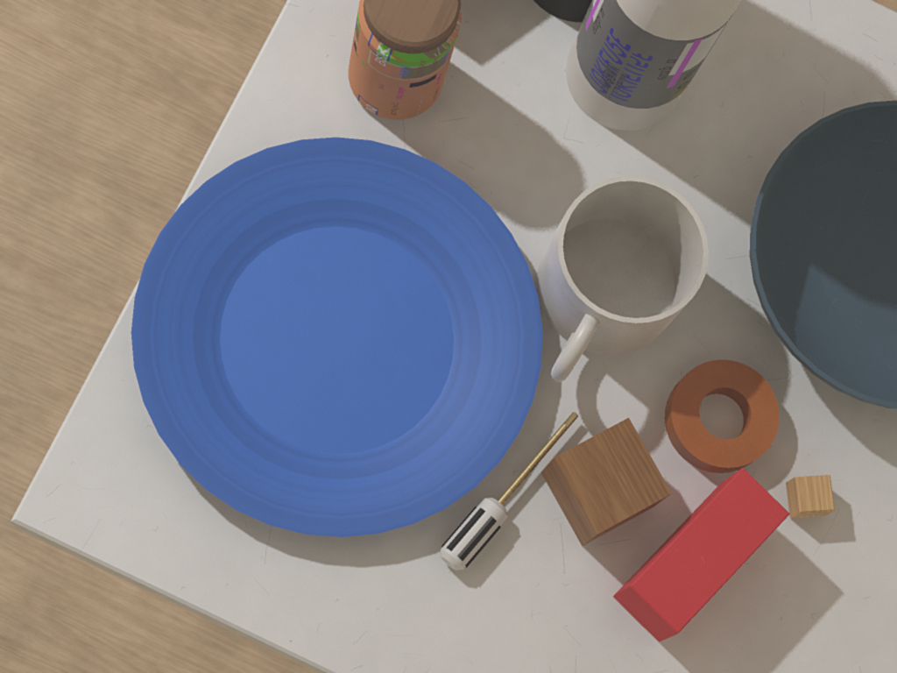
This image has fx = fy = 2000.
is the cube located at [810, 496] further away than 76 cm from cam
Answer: Yes.
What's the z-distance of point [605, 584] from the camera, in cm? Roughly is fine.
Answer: I'd estimate 119 cm.
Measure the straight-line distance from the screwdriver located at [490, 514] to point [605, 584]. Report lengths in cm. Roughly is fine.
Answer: Around 8 cm.
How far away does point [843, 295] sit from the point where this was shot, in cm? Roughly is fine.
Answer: Roughly 125 cm.
